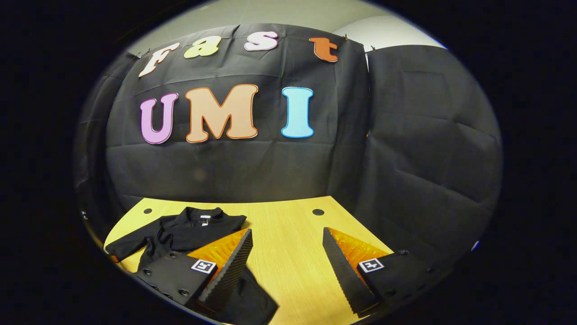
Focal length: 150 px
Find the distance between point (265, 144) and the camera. About 0.665 m
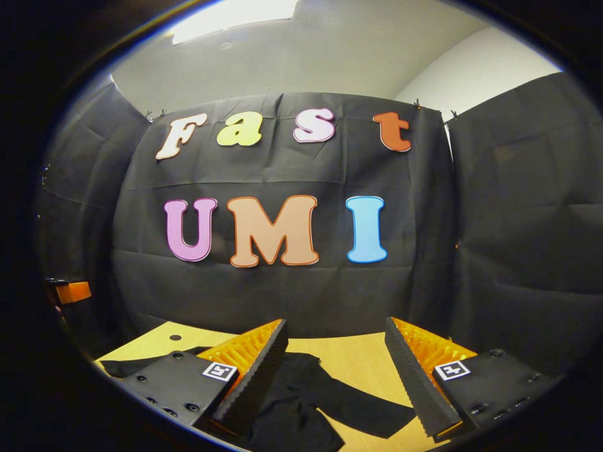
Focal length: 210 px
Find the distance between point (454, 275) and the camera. About 0.737 m
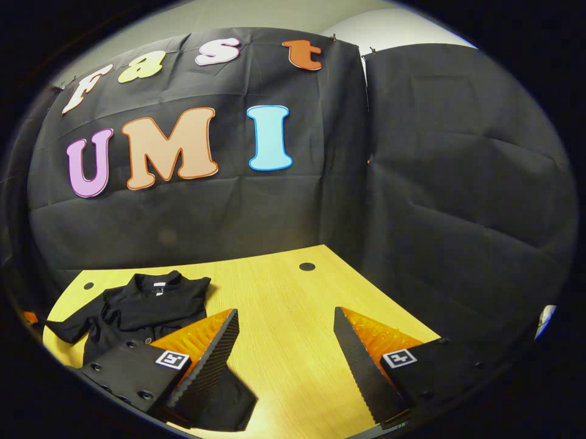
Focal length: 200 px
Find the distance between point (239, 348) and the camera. About 0.282 m
